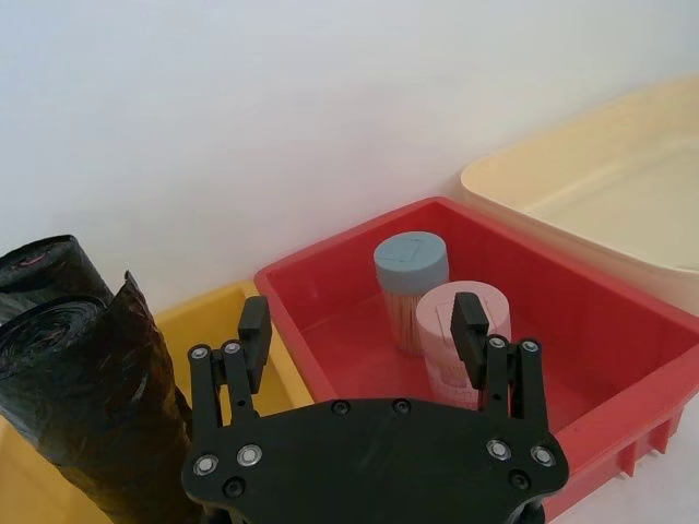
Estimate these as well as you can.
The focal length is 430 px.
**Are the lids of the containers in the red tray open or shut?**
Both shut.

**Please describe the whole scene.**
Three plastic trays, yellow, red and cream, sit side by side against a plain white wall. The yellow tray holds rolls of black plastic, and the red tray holds two containers, one with a blue-grey lid and one with a pink lid. A black two-fingered gripper reaches in from the bottom of the view.

**Which would the camera see as farther away: the spot at pixel (438, 382) or the garbage bag near (93, 405)?**
the spot at pixel (438, 382)

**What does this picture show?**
A black robot gripper is in front of yellow, red and cream plastic trays, with black plastic rolls in the yellow one and two lidded containers in the red one.

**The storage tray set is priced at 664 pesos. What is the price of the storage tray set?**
The storage tray set costs 664 pesos.

